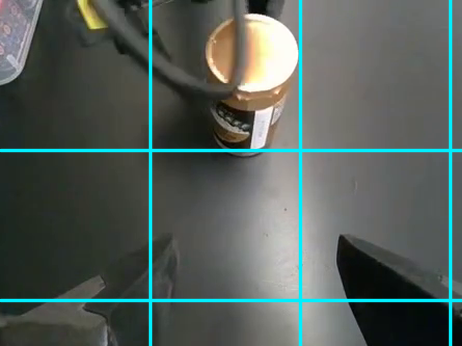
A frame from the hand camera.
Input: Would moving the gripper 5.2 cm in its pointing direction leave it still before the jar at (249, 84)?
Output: Yes
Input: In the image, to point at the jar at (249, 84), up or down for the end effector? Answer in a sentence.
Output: Go up to aim at the jar at (249, 84).
